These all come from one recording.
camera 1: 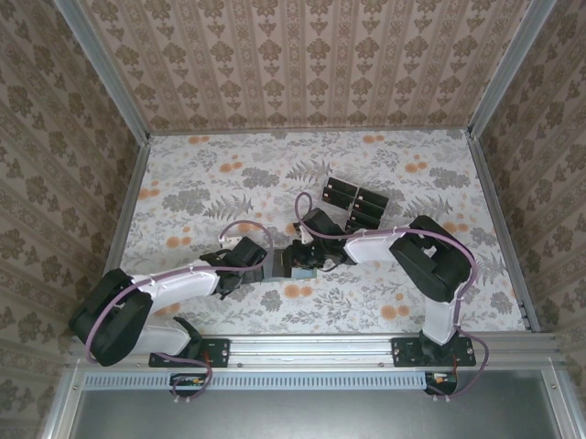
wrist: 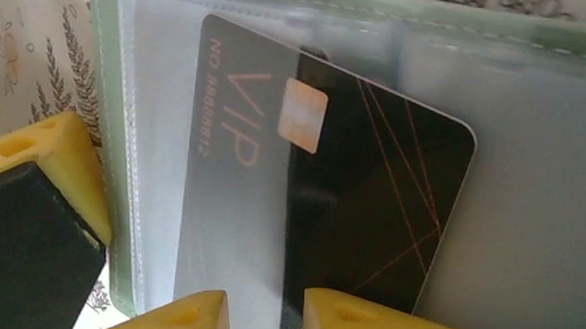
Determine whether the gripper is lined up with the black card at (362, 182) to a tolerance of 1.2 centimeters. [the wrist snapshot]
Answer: no
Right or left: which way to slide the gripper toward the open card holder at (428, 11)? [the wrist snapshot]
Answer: right
